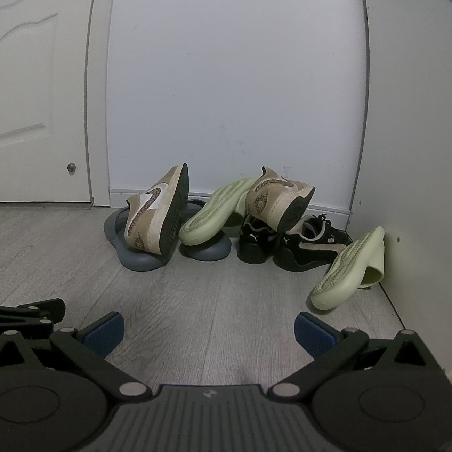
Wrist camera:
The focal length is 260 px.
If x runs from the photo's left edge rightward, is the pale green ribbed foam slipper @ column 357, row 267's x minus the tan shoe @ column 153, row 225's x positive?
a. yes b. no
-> a. yes
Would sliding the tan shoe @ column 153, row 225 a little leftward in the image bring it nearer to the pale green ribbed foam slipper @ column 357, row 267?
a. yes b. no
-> b. no
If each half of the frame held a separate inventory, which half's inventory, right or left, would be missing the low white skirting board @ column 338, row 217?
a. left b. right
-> a. left
